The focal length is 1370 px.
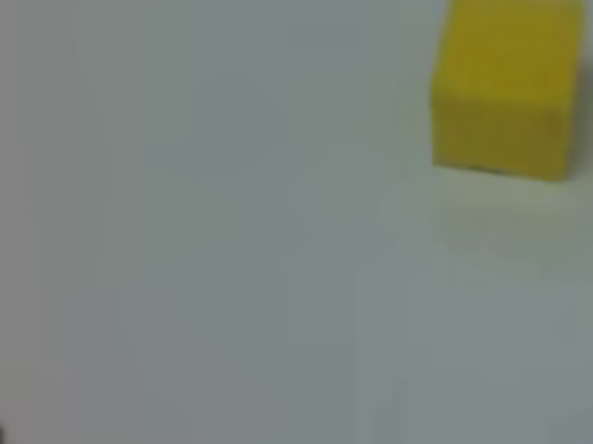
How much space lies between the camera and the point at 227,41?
1.482ft

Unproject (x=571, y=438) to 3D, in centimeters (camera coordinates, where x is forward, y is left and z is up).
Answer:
(36.7, -7.3, -5.7)

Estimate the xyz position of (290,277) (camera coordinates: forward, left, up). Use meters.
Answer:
(0.402, 0.002, -0.016)

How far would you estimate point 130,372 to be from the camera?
391 millimetres

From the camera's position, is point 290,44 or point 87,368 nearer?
point 87,368

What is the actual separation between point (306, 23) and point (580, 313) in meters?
0.137

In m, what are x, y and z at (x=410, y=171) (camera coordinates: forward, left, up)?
(0.418, -0.035, 0.015)

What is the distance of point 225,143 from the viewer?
430 millimetres

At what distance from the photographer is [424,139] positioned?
0.423m

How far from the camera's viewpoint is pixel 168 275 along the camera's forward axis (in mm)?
407

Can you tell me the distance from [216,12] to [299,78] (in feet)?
0.134

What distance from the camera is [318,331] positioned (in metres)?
0.392

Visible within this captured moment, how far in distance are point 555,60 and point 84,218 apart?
147 mm

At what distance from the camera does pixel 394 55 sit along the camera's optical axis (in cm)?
44.3

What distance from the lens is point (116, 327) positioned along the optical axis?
39.9 centimetres

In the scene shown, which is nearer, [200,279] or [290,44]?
[200,279]

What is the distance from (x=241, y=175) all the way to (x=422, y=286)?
68mm

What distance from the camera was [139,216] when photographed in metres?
0.419

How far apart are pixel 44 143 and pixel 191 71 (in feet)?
0.166

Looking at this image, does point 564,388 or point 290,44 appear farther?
point 290,44
